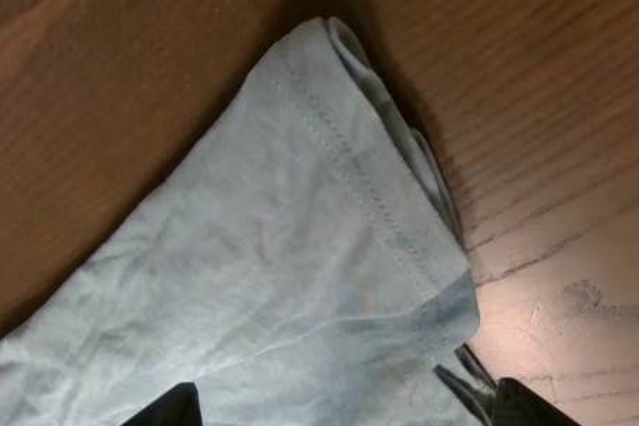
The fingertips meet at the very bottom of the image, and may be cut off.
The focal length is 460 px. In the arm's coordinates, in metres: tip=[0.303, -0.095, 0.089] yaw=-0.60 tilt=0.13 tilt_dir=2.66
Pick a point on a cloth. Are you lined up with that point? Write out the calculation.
Cloth: pixel (273, 288)
Where the gripper would land: (377, 233)
Error right in the picture ≈ -0.046 m
Error up in the picture ≈ -0.033 m
Picture right, in the arm's axes = (cos(yaw), sin(yaw)) = (cos(-0.60), sin(-0.60)) = (0.825, -0.565)
Picture up, in the arm's axes = (-sin(yaw), cos(yaw)) = (0.565, 0.825)
Move = error right × picture right + error up × picture up = -0.046 × (0.825, -0.565) + (-0.033) × (0.565, 0.825) = (-0.057, -0.001) m
New position = tip + move = (0.303, -0.095) + (-0.057, -0.001) = (0.246, -0.096) m
Length of the move = √((-0.057)² + (-0.001)²) = 0.057 m
Lined up (within 0.02 m)? 0.057 ≥ 0.02, so no
